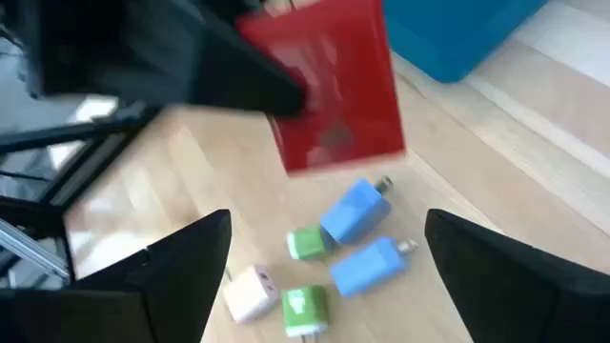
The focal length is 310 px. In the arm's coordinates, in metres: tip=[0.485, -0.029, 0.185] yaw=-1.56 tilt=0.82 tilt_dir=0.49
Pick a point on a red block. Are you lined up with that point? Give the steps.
Red block: at (330, 90)
Spot straight below the gripper: (414, 258)
Gap right in the image ≈ 0.008 m, after correcting for the viewing angle (in raw pixels, the point is left of the landing spot)
Gap up in the image ≈ 0.037 m
Image right, in the arm's axes = (cos(yaw), sin(yaw)) = (cos(-1.56), sin(-1.56)) = (0.011, -1.000)
Image up, in the arm's axes = (-sin(yaw), cos(yaw)) = (1.000, 0.011)
Move = gap right × image right + gap up × image up = 0.008 × (0.011, -1.000) + 0.037 × (1.000, 0.011) = (0.037, -0.008) m
New position = tip + move = (0.485, -0.029) + (0.037, -0.008) = (0.522, -0.037) m
Distance to move = √(0.037² + (-0.008)²) = 0.038 m
Lined up (within 0.02 m)? 0.038 ≥ 0.02, so no
